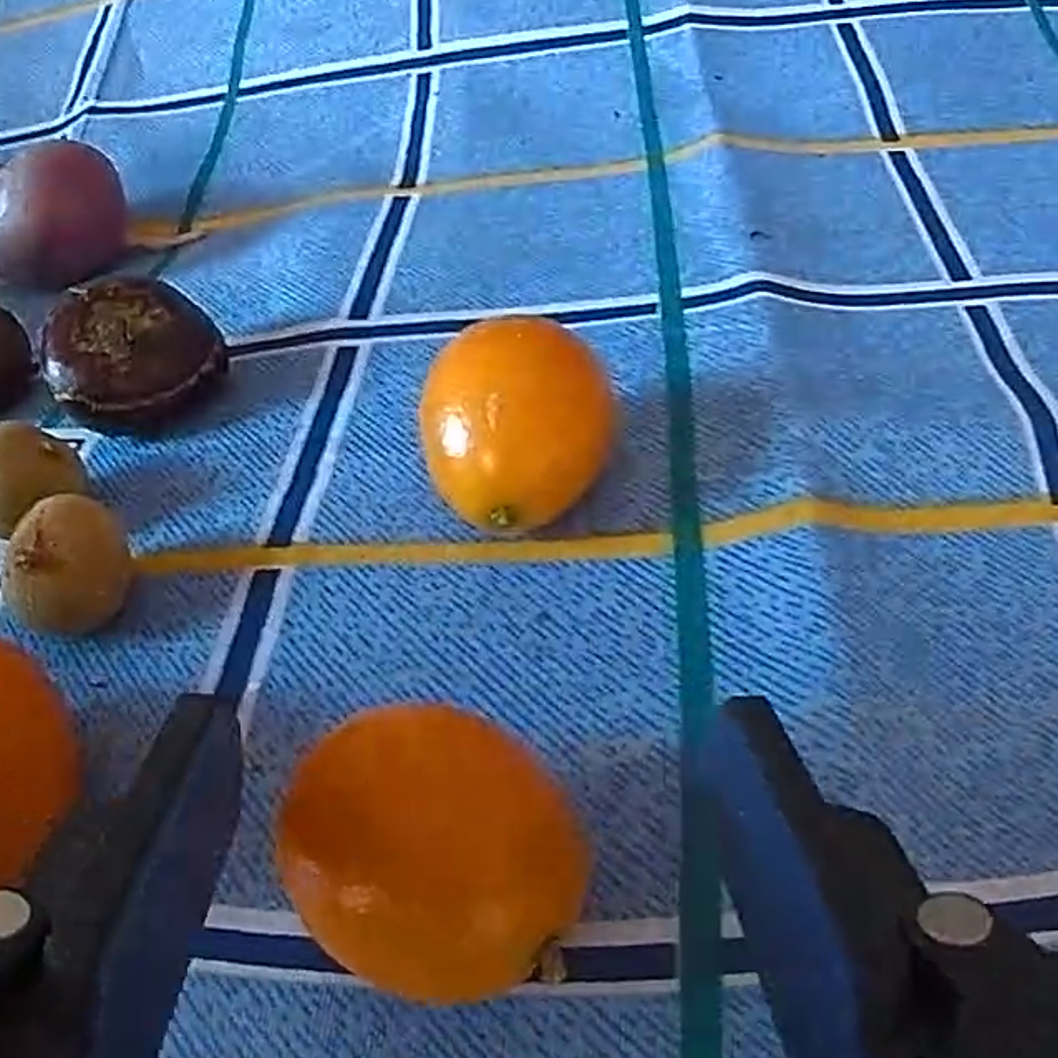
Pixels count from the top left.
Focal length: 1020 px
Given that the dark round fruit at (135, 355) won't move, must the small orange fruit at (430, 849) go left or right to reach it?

left

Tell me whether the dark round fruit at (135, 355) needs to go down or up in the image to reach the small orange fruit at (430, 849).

down

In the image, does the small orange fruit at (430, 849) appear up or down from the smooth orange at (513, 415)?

down

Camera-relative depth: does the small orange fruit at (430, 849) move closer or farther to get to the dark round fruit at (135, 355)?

farther

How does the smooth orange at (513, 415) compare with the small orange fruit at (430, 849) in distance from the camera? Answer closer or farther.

farther

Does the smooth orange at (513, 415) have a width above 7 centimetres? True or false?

false

